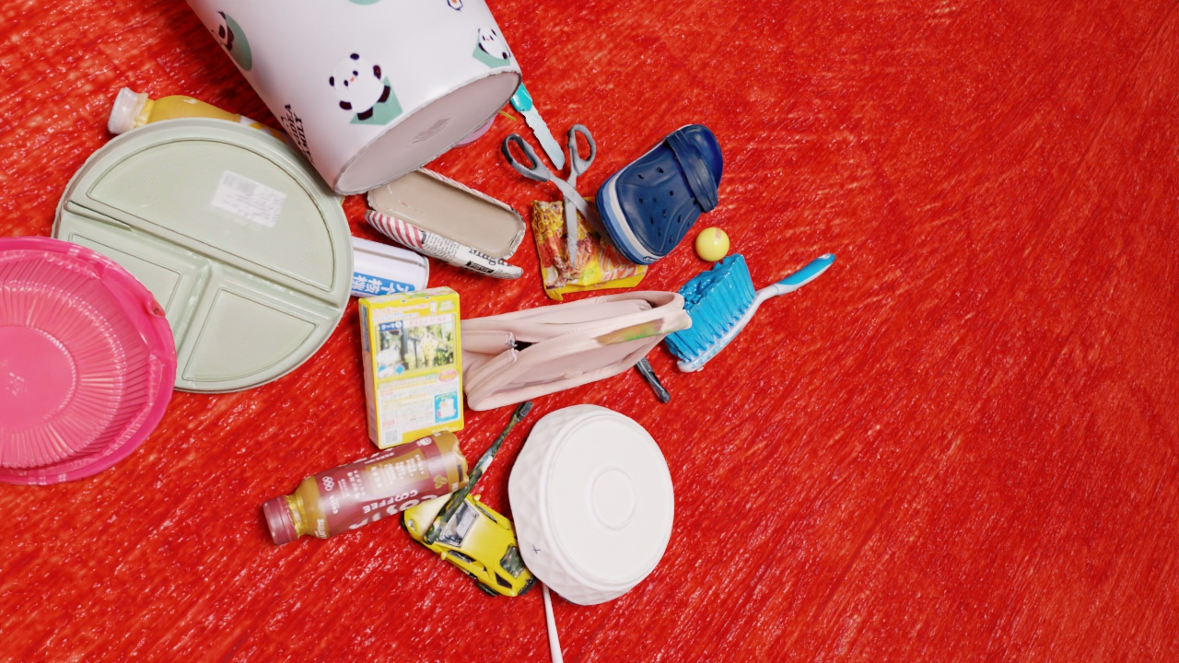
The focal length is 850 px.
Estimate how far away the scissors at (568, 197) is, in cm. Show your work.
Edge pixels: (501, 144), (575, 267)
Physical size across the view ~ 15.1 cm
Size in the image = sqrt((575 - 501)**2 + (267 - 144)**2) = 144 px
Depth = focal length * physical size / size in the image = 850 * 15.1 / 144 = 89.1 cm
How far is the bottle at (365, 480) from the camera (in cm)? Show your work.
Edge pixels: (267, 527), (465, 457)
Physical size across the view ~ 18.7 cm
Size in the image = sqrt((465 - 267)**2 + (527 - 457)**2) = 210 px
Depth = focal length * physical size / size in the image = 850 * 18.7 / 210 = 75.7 cm
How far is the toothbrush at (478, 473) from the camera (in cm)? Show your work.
Edge pixels: (528, 401), (425, 543)
Physical size across the view ~ 17.0 cm
Size in the image = sqrt((528 - 425)**2 + (543 - 401)**2) = 175 px
Depth = focal length * physical size / size in the image = 850 * 17.0 / 175 = 82.6 cm
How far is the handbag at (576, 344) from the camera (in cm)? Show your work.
Edge pixels: (462, 366), (691, 325)
Physical size across the view ~ 21.7 cm
Size in the image = sqrt((691 - 462)**2 + (366 - 325)**2) = 233 px
Depth = focal length * physical size / size in the image = 850 * 21.7 / 233 = 79.2 cm
